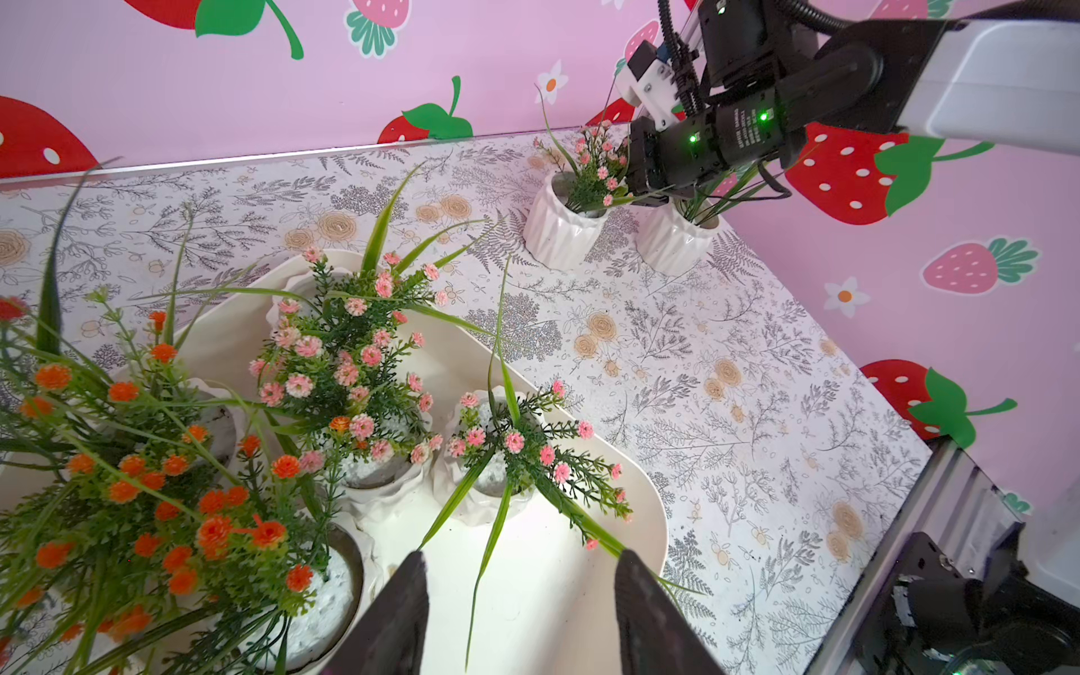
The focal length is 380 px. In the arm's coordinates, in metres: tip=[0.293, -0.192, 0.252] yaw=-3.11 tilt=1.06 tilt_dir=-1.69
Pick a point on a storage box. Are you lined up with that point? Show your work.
Storage box: at (653, 513)
Going straight down, the gripper lands at: (445, 594)
Offset right in the image ~ 0.150 m
Offset up in the image ~ 0.049 m
Image right, in the arm's axes = (cos(yaw), sin(yaw)) = (cos(-3.11), sin(-3.11)) = (-1.000, -0.032)
Image up, in the arm's axes = (-sin(yaw), cos(yaw)) = (0.032, -1.000)
Move = offset right * image right + offset up * image up = 0.150 * (-1.000, -0.032) + 0.049 * (0.032, -1.000) = (-0.148, -0.054) m
Target = tip + move = (0.293, -0.192) + (-0.148, -0.054) = (0.145, -0.246) m
Distance to move = sqrt((-0.148)**2 + (-0.054)**2) = 0.158 m
Lined up (within 0.02 m)? 0.158 >= 0.02, so no
